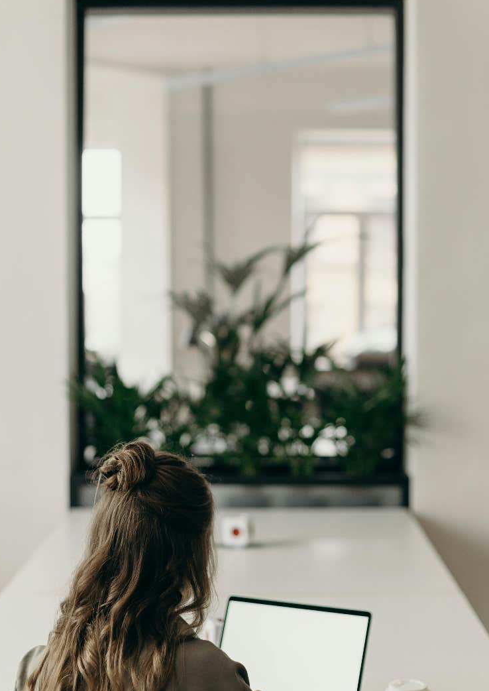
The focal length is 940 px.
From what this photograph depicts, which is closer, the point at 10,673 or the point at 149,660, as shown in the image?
the point at 149,660

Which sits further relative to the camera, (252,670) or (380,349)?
(380,349)

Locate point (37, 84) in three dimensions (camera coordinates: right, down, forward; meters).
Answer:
(-0.68, -0.86, 3.10)

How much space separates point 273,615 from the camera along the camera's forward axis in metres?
1.66

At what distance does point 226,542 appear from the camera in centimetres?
264

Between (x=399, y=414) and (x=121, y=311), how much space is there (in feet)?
3.41

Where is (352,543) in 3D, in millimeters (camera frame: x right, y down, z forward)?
(302, 554, 2644)

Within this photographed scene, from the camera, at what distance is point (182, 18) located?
3.26 m

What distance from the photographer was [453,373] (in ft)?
10.1

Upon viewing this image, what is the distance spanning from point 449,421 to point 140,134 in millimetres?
1471

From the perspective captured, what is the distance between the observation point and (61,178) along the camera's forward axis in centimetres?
310

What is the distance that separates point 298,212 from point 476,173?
0.66 meters

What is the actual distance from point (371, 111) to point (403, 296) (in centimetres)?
67

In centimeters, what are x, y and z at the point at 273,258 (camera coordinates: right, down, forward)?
(10, -31, 335)

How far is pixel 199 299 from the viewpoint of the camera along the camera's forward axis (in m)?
3.35

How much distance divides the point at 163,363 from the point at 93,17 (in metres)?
1.21

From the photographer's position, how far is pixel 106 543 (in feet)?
3.91

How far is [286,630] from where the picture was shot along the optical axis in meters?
1.65

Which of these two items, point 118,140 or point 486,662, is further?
point 118,140

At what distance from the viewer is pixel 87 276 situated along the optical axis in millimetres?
3295

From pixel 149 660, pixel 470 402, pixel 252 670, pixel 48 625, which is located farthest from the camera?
pixel 470 402

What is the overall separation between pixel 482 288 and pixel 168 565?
2.11 metres

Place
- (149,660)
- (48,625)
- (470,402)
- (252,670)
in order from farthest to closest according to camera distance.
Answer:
(470,402) → (48,625) → (252,670) → (149,660)
